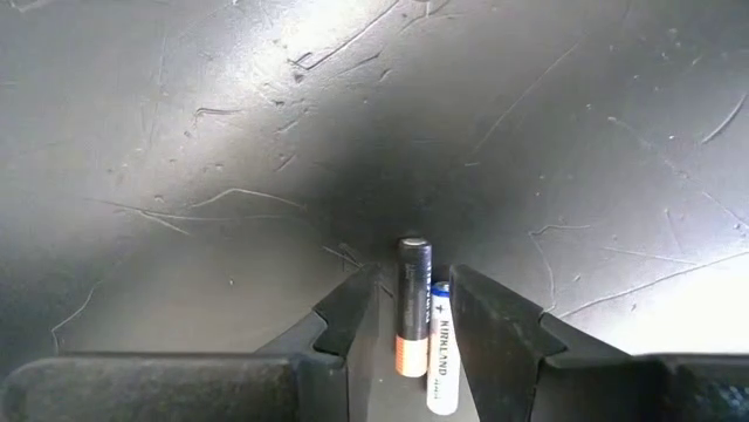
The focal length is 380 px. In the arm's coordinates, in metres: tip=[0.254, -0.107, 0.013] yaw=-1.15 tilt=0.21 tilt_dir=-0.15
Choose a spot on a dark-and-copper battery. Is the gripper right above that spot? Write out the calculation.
Dark-and-copper battery: pixel (413, 305)
Spot straight below the gripper: (412, 279)
Gap right in the image ≈ 0.001 m
Gap up in the image ≈ -0.008 m
Image right, in the arm's axes = (cos(yaw), sin(yaw)) = (cos(-1.15), sin(-1.15)) = (0.408, -0.913)
Image up, in the arm's axes = (-sin(yaw), cos(yaw)) = (0.913, 0.408)
Move = gap right · image right + gap up · image up = 0.001 · (0.408, -0.913) + (-0.008) · (0.913, 0.408) = (-0.007, -0.004) m
New position = tip + move = (0.254, -0.107) + (-0.007, -0.004) = (0.247, -0.111) m
Length of the move = √((-0.007)² + (-0.004)²) = 0.008 m
Lined up (within 0.02 m)? 0.008 < 0.02, so yes
